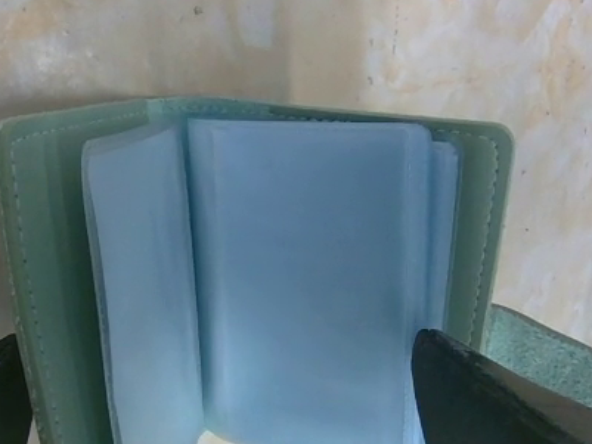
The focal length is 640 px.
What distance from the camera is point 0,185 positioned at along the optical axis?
10.3 cm

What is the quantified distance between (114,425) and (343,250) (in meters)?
0.064

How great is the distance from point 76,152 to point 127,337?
0.038 meters

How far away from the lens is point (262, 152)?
0.486 feet

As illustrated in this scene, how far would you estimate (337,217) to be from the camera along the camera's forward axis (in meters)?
0.148

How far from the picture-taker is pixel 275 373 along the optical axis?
16.3cm

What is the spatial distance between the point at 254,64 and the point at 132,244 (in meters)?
0.078

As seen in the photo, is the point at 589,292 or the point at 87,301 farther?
the point at 589,292

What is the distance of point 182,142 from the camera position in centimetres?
15.3

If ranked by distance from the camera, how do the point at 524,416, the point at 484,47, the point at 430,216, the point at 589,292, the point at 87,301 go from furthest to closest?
the point at 589,292, the point at 484,47, the point at 430,216, the point at 87,301, the point at 524,416

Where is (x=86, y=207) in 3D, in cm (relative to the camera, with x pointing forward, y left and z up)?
(11.3, 3.8, 0.3)

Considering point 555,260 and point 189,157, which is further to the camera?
point 555,260

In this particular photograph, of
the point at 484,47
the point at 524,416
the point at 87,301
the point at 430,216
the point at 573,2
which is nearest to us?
the point at 524,416

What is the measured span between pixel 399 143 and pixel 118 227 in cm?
6.2

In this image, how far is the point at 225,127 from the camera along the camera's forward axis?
0.488ft

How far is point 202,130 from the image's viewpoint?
15.0 cm

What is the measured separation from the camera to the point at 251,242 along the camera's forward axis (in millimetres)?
154

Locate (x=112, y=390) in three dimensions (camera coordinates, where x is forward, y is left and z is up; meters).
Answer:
(0.121, 0.036, -0.033)

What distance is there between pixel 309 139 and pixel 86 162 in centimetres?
5.3

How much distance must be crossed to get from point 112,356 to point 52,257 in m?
0.024

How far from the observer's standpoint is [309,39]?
0.196 m

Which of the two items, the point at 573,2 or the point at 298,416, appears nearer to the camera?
the point at 298,416

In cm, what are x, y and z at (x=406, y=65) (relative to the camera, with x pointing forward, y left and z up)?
(22.8, -3.7, 5.3)
